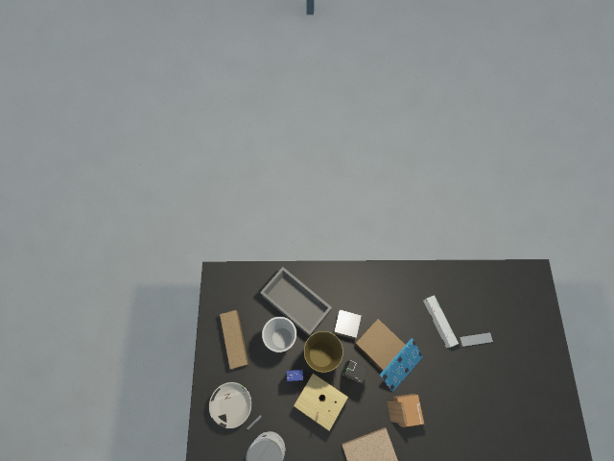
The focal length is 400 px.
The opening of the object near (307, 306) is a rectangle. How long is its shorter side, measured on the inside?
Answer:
Approx. 71 mm
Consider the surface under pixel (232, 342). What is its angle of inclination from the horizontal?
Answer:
Approx. 0°
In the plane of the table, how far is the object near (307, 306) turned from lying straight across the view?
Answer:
Approx. 40°
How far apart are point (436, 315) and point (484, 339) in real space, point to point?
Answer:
Approx. 131 mm
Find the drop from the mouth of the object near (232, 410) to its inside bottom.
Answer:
Approx. 26 mm
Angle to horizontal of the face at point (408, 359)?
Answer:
Approx. 52°
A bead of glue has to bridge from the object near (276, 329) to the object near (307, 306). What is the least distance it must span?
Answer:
Approx. 12 mm
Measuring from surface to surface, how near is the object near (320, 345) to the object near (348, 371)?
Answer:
Approx. 19 mm
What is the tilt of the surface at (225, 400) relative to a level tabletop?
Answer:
Approx. 1°
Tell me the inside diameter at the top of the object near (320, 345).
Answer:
Approx. 82 mm
